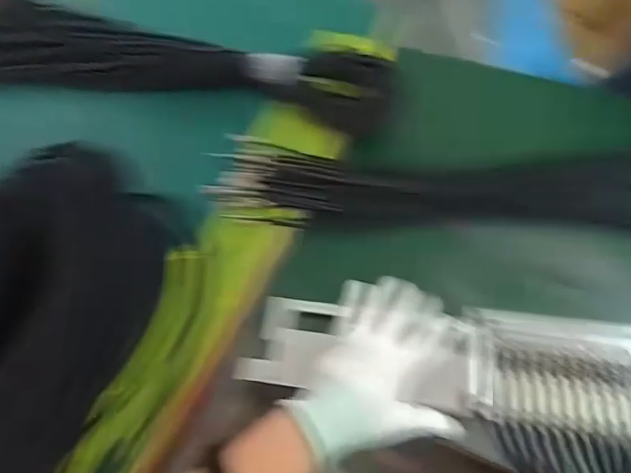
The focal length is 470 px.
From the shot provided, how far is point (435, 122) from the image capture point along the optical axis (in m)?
0.69

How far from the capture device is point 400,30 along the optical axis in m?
1.94

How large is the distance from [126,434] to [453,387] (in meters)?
0.29

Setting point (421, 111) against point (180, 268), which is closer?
point (180, 268)

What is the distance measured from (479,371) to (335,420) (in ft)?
0.48

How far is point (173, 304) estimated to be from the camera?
1.545ft

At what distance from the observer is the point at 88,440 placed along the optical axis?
404mm

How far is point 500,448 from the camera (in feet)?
1.35

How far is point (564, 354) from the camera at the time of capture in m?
0.44

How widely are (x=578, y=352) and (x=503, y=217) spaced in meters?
0.26

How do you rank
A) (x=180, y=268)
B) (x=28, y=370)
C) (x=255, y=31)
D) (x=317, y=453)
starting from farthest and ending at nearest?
(x=255, y=31) → (x=180, y=268) → (x=28, y=370) → (x=317, y=453)

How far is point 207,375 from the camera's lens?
452 millimetres

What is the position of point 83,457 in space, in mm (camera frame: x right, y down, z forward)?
(-198, 189, 398)

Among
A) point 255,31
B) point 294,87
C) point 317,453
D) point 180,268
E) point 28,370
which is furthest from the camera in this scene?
point 255,31

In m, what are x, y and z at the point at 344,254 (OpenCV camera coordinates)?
(0.033, 0.020, 0.534)

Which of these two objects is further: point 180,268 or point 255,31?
point 255,31

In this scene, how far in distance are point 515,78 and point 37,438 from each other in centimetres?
68.3

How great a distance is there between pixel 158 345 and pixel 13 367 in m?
0.12

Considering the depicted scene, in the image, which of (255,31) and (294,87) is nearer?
(294,87)

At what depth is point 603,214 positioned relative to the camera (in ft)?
1.96

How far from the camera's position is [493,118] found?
660mm

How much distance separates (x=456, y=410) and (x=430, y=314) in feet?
0.29

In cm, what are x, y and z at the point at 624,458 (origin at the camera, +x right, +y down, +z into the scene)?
(26.3, 18.9, 40.2)
